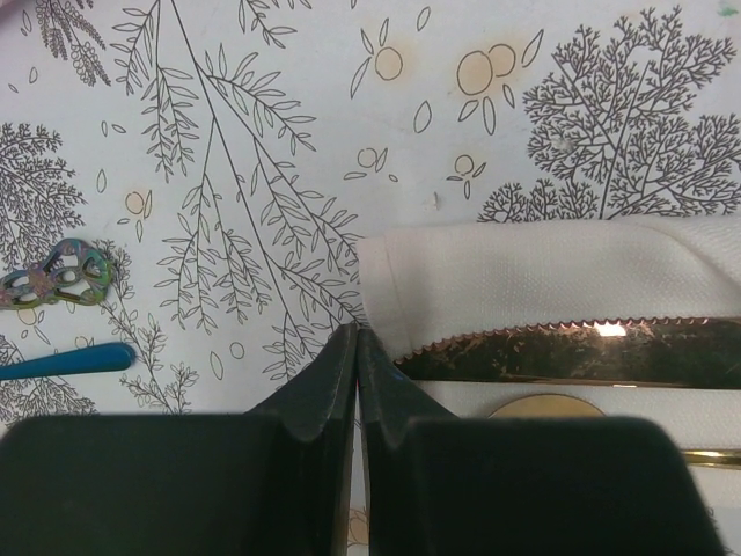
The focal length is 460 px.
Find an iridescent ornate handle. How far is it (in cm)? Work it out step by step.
Pixel: (48, 280)
Endpoints: (54, 248), (57, 301)
Span in pixels = sqrt((57 - 54)**2 + (301 - 248)**2) = 53 px
Physical span ~ 2.0 cm
Distance from the camera = focal length * physical span / span in pixels = 460 * 2.0 / 53 = 17.4 cm
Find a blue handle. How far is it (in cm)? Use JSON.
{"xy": [114, 356], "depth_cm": 17.3}
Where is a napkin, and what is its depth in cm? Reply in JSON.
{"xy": [441, 283], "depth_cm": 13.5}
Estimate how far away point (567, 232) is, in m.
0.12
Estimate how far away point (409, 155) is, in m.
0.13
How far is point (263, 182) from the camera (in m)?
0.14
